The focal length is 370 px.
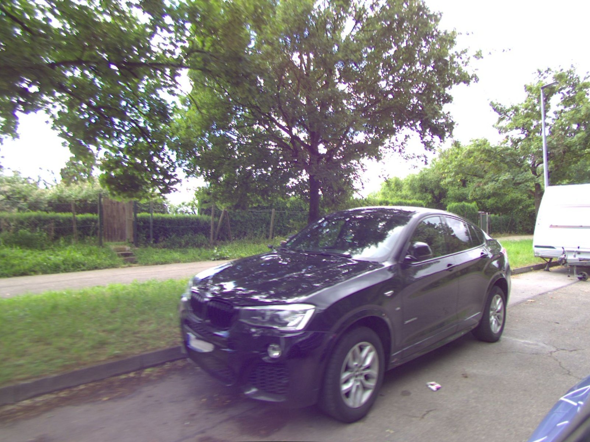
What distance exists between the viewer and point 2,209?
11762 mm

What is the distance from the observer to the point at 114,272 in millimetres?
9951

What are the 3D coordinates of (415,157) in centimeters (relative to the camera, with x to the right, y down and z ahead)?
(255, -129, 789)

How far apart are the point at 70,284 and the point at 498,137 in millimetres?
19138

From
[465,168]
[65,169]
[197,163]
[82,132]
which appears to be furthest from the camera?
[465,168]

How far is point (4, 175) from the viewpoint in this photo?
12.5 meters

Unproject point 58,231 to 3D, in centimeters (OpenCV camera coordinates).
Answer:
(-776, 31, 1163)

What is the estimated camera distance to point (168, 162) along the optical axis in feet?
26.1

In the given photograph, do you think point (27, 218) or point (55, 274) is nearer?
point (55, 274)

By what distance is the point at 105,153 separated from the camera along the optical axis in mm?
7116

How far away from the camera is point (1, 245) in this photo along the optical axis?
10.2 m

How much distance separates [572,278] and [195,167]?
9.41m

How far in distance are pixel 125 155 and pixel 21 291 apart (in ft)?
11.2

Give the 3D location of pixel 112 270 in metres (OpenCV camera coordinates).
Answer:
(-5.33, 1.40, 10.47)

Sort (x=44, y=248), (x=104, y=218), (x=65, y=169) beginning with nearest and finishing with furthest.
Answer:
(x=44, y=248), (x=104, y=218), (x=65, y=169)

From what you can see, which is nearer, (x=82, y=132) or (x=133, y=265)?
(x=82, y=132)

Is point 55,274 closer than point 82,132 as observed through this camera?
No

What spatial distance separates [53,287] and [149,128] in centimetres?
402

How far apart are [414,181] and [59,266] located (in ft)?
109

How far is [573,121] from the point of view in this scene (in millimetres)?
16189

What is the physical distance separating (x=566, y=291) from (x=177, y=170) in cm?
854

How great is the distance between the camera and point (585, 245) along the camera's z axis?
32.4 feet

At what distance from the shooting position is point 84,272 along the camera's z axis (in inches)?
401
